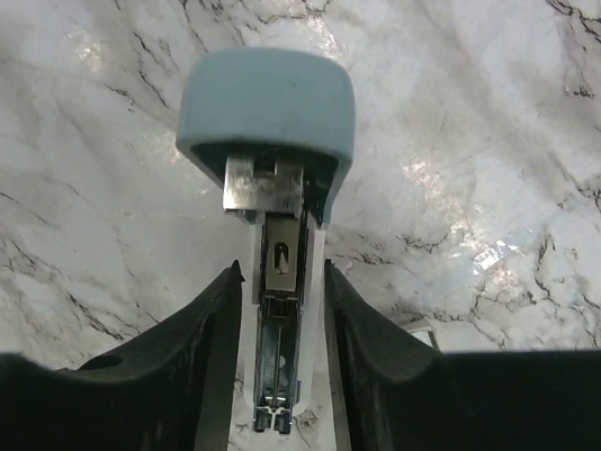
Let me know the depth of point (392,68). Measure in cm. 16.7
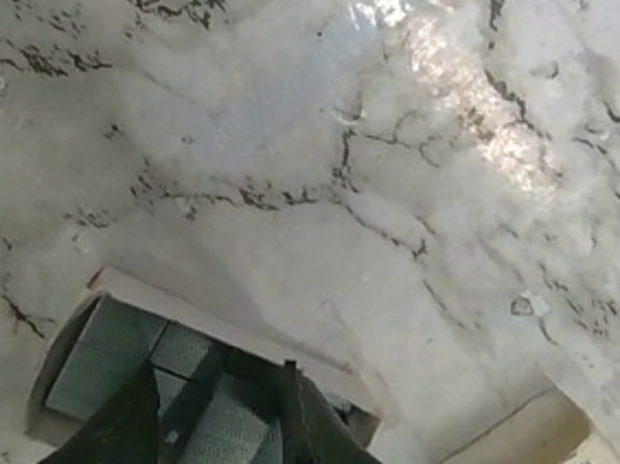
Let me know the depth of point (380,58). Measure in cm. 14.1
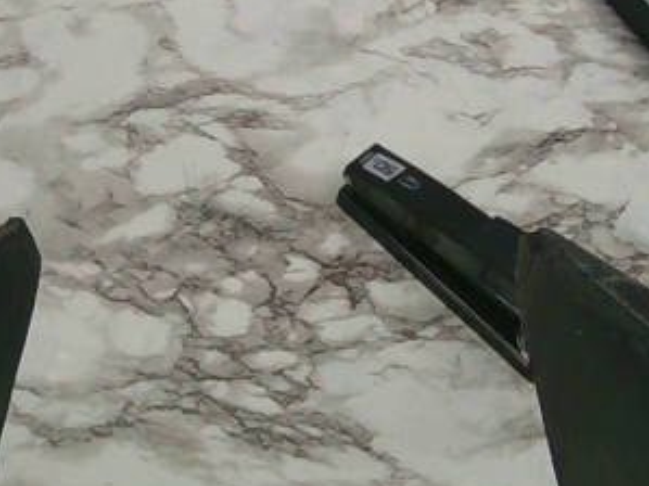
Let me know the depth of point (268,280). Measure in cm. 44.5
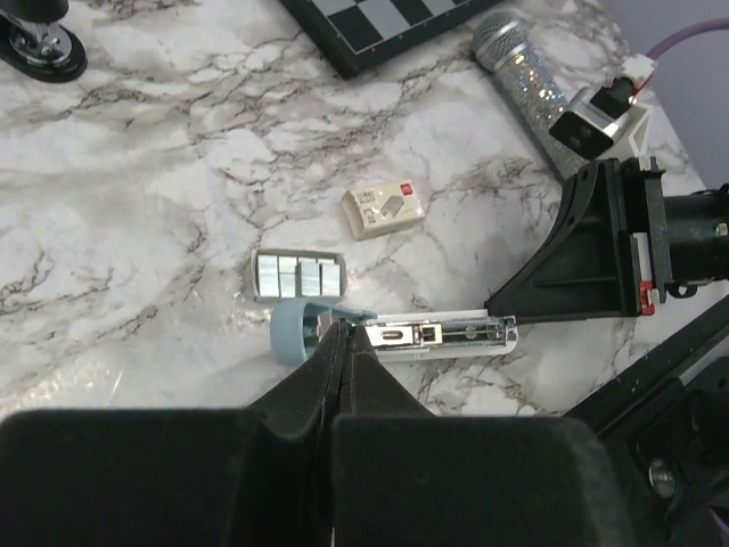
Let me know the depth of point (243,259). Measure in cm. 27.1
